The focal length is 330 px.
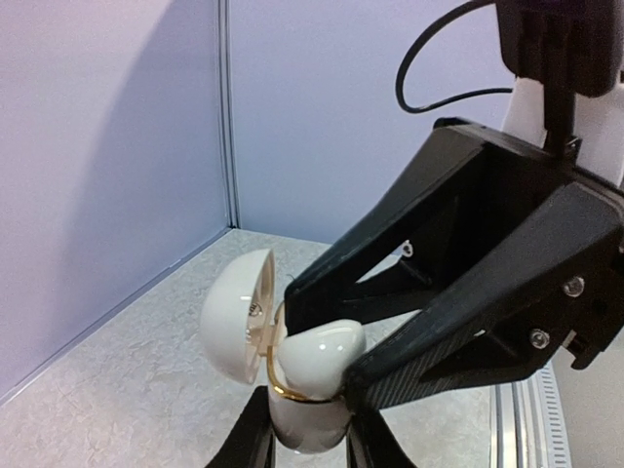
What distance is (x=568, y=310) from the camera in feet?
0.25

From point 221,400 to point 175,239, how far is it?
1.612 feet

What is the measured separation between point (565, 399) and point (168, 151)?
0.95 meters

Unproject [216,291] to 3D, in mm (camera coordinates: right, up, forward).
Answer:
(-24, -16, 84)

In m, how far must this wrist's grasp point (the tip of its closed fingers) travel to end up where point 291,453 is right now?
0.35

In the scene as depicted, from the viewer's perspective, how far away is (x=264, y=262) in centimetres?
9.6

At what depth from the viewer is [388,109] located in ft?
2.49

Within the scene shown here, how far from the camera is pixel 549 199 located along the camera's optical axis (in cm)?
6.9

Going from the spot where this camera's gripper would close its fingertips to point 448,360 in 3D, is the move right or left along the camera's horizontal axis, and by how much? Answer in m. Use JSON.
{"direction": "right", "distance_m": 0.035}

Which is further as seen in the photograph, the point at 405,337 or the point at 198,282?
the point at 198,282

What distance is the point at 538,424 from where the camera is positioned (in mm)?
346

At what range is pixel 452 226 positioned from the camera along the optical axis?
0.326 ft

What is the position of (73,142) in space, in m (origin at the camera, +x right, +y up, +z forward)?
(-0.434, 0.161, 0.493)

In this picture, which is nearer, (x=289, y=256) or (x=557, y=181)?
(x=557, y=181)

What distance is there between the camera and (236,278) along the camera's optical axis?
3.46 inches

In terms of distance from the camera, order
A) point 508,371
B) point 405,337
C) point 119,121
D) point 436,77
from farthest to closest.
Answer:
1. point 436,77
2. point 119,121
3. point 508,371
4. point 405,337

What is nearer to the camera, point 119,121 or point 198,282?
point 119,121

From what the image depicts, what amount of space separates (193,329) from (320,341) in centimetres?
57.3

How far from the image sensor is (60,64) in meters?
0.42

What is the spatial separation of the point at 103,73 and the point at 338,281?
0.68m

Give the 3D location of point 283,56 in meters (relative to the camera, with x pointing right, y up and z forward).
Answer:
(-0.069, 0.461, 0.799)

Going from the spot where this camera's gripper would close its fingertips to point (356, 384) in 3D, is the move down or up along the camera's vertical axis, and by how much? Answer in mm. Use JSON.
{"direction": "up", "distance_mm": 23}

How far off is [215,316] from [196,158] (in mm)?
844

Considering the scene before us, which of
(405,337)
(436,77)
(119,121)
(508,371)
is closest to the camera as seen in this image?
(405,337)

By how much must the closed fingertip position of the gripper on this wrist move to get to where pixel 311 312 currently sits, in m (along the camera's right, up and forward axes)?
(0.000, 0.033, -0.013)

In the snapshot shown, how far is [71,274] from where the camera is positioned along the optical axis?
1.720ft
